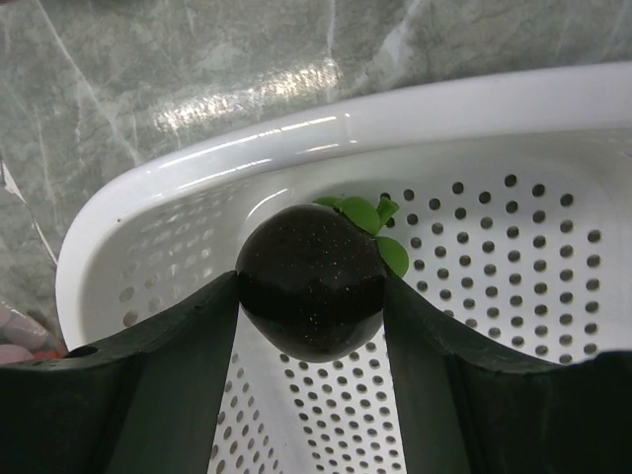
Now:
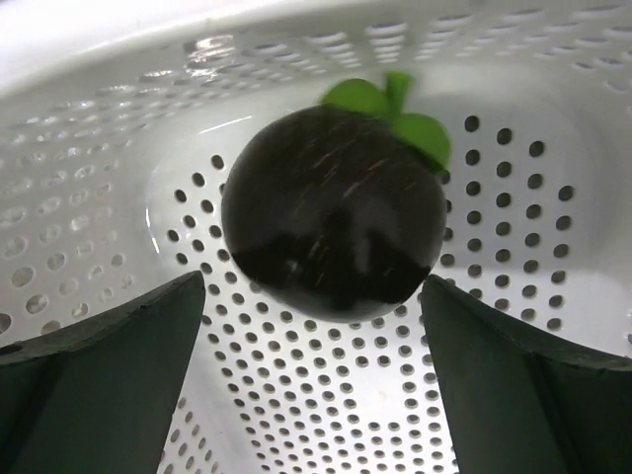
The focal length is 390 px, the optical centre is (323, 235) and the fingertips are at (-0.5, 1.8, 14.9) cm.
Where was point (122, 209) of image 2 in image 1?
[218, 249]
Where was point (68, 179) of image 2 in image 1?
[189, 228]
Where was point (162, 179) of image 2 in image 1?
[250, 224]
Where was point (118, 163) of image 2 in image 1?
[220, 213]
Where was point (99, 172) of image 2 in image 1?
[208, 221]
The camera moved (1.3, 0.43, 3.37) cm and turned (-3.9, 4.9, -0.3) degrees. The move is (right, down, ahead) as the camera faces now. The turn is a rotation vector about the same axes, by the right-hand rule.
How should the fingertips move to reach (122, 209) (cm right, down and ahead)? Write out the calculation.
Match in image 1: (218, 249)
Lens distortion: small
Corrected for the turn = (218, 249) rotated by (3.9, -4.9, 0.3) degrees = (181, 222)
Shift in x = 181 - 122 = 59 px
Pixels from centre = 181 - 323 = -142 px
Depth = (focal length * move right - pixels from centre * move ahead) / shift = (390 * 1.3 - (-142) * 3.37) / 59 = (507 - (-478.54)) / 59 = 985.54 / 59 = 16.7 cm
Right of the camera = (x - centre x) * depth / focal length = (122 - 323) * 16.7 / 390 = -8.6 cm
Down from the camera = (y - centre y) * depth / focal length = (209 - 235) * 16.7 / 390 = -1.1 cm
Offset = (right, down, depth) - fingertips = (-8.6, -1.1, 16.7) - (-0.5, 1.8, 14.9) = (-8.1, -2.9, 1.8) cm
Is that point where the fingertips would close? no
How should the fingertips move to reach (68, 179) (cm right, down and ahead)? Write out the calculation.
Match in image 1: (189, 228)
Lens distortion: small
Corrected for the turn = (189, 228) rotated by (3.9, -4.9, 0.3) degrees = (150, 200)
Shift in x = 150 - 68 = 82 px
Pixels from centre = 150 - 323 = -173 px
Depth = (focal length * move right - pixels from centre * move ahead) / shift = (390 * 1.3 - (-173) * 3.37) / 82 = (507 - (-583.01)) / 82 = 1090.01 / 82 = 13.3 cm
Right of the camera = (x - centre x) * depth / focal length = (68 - 323) * 13.3 / 390 = -8.7 cm
Down from the camera = (y - centre y) * depth / focal length = (179 - 235) * 13.3 / 390 = -1.9 cm
Offset = (right, down, depth) - fingertips = (-8.7, -1.9, 13.3) - (-0.5, 1.8, 14.9) = (-8.2, -3.7, -1.6) cm
Is that point where the fingertips would close? no
